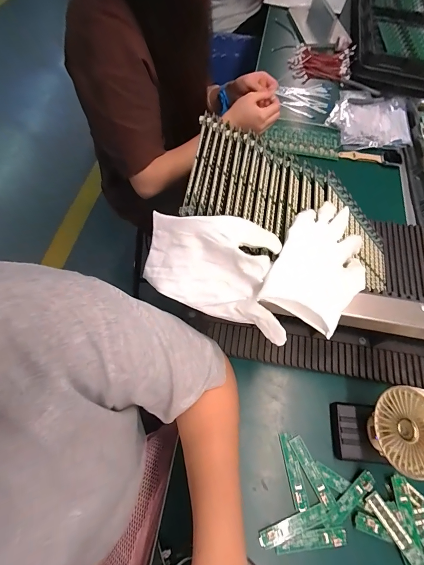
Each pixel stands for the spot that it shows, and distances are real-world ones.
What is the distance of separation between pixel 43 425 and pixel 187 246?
0.617 feet

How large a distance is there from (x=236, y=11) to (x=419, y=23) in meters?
0.689

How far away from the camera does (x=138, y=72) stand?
1.544 feet

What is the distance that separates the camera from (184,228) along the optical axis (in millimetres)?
292

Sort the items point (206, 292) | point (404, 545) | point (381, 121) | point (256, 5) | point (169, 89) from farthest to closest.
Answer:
1. point (256, 5)
2. point (169, 89)
3. point (381, 121)
4. point (404, 545)
5. point (206, 292)

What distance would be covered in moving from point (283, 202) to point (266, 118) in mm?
305

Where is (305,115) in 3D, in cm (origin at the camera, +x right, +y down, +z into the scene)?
(22.3, -39.9, 70.3)

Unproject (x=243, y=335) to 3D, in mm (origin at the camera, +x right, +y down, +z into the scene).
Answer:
(46, 78, 433)

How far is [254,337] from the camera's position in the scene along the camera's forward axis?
17.01 inches

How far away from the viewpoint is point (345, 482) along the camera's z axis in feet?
1.218

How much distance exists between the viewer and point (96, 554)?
33.3 cm

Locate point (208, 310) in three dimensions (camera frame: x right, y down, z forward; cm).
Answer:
(-0.3, 3.0, 31.2)

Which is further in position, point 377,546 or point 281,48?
point 281,48

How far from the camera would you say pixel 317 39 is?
849 mm

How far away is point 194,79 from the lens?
2.543 ft

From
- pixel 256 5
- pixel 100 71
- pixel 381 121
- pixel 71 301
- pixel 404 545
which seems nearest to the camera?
pixel 71 301

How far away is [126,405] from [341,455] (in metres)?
0.284

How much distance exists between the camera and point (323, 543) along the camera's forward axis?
1.122 feet

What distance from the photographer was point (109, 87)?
48.8cm

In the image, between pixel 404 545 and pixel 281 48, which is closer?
pixel 404 545

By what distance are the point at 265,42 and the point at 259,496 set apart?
1.069m

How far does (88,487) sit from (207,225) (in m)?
0.248

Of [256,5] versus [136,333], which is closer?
[136,333]
